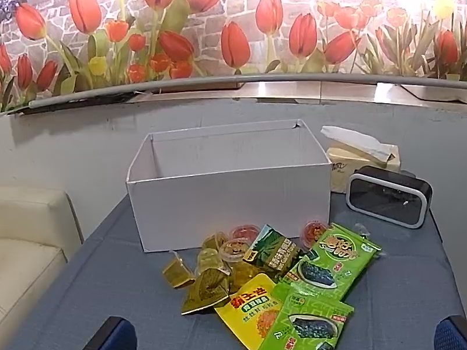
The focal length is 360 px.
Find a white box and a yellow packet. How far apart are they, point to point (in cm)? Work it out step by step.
White box: at (196, 183), depth ≈ 47.0 cm
Yellow packet: at (251, 309), depth ≈ 39.8 cm
Gap across the image ≈ 17.0 cm
Depth gap = 47.0 - 39.8 = 7.2 cm
Straight-line distance = √(gap across the image² + depth gap²) = √(17.0² + 7.2²) = 18.5 cm
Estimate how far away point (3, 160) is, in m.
0.939
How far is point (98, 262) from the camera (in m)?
0.495
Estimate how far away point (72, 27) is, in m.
0.657
